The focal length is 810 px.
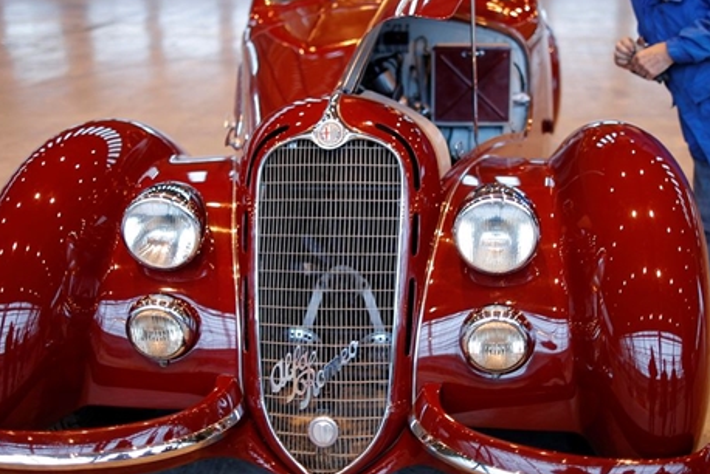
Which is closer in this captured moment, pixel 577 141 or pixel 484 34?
pixel 577 141

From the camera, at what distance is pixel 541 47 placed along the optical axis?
3976mm

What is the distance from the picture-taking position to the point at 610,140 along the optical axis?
228 cm

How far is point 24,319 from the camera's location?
2131 millimetres

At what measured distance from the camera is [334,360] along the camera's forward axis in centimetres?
206

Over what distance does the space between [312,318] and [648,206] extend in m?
0.91

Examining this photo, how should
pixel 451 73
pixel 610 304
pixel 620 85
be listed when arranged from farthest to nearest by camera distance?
1. pixel 620 85
2. pixel 451 73
3. pixel 610 304

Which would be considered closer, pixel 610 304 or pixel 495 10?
pixel 610 304

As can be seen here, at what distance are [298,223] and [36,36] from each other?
10352 mm

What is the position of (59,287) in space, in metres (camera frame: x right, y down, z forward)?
(-0.78, 0.13, 2.20)

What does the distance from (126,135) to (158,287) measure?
66 cm

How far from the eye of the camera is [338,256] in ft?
6.81

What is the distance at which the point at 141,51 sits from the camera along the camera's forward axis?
32.1 feet

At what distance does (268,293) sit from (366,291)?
25cm

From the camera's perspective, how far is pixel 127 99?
7.35 m

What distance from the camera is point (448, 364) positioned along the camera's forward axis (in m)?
2.04

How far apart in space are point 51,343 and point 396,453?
3.05ft

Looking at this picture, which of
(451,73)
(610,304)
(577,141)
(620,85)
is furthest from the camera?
(620,85)

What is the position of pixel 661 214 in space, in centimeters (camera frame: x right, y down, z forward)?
(79, -6, 205)

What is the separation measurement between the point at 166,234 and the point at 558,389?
1.08 m

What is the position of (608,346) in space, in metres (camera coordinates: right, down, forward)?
(0.61, 0.26, 1.94)

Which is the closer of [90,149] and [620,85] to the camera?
[90,149]

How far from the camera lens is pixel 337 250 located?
2.08 m
